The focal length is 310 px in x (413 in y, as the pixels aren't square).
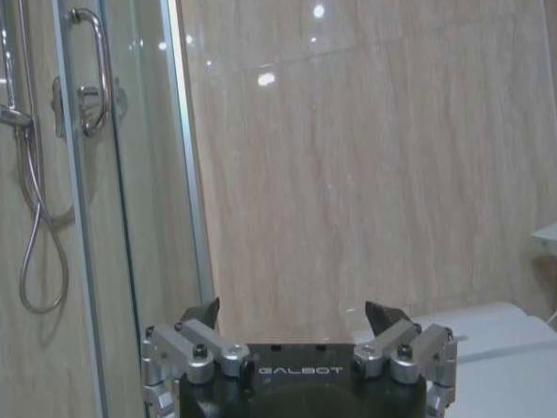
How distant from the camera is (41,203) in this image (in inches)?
36.14

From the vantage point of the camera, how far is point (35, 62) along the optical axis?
94.0 centimetres

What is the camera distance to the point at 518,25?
927 millimetres

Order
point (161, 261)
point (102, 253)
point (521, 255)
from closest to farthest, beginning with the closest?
point (102, 253), point (161, 261), point (521, 255)

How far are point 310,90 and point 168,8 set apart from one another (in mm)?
462

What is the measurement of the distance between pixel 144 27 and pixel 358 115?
627 mm

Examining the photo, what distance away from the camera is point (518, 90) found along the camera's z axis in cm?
91.2

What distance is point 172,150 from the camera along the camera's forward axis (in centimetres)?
85.3

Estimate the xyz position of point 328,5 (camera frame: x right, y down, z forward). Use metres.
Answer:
(0.152, -0.467, 0.934)

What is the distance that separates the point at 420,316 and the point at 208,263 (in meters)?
0.631

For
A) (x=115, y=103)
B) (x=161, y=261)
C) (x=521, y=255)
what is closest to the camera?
(x=115, y=103)

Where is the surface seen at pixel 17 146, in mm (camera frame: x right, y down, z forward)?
(-773, -139, 905)

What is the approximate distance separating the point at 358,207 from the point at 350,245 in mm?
88

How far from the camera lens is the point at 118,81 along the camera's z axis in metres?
0.582

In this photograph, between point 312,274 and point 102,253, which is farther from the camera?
point 312,274

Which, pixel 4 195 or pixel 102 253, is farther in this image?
pixel 4 195

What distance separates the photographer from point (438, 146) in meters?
0.910

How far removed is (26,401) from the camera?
916 millimetres

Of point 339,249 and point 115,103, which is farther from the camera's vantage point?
point 339,249

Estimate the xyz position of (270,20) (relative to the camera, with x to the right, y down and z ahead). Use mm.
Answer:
(-27, -431, 934)

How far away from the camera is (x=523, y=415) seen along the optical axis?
20.22 inches

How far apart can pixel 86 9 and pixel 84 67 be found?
77mm

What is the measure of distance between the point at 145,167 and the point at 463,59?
93.3 centimetres
